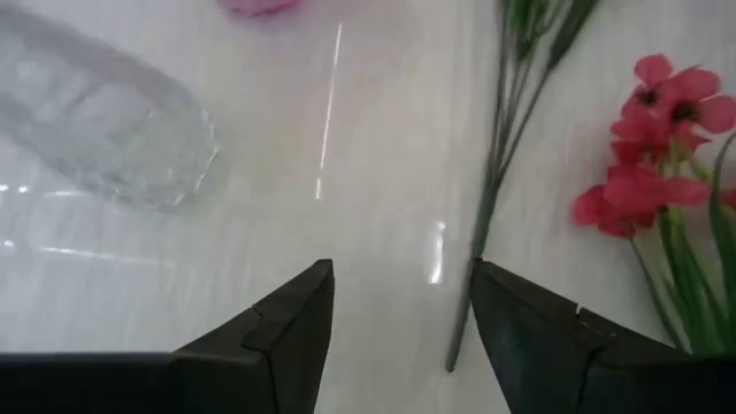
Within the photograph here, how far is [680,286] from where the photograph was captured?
174 mm

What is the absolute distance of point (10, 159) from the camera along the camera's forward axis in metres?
0.22

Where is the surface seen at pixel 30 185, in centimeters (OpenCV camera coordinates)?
(-20.0, -1.5, 21.6)

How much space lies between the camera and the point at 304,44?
0.759ft

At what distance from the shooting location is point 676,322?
17.9 cm

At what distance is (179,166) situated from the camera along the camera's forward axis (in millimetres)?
215

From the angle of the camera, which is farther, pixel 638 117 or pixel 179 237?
pixel 179 237

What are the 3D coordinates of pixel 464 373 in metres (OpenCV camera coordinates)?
(0.049, 0.086, 0.197)

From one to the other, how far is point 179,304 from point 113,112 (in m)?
0.12

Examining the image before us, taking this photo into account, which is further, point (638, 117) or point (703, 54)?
point (703, 54)

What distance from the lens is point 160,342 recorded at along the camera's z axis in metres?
0.20

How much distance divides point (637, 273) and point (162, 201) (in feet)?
0.86

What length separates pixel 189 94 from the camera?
225 millimetres

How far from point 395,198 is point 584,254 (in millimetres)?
107

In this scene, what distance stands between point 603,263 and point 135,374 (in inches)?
8.61

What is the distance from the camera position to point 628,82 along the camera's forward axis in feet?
0.71

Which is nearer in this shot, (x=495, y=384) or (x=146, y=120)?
(x=495, y=384)
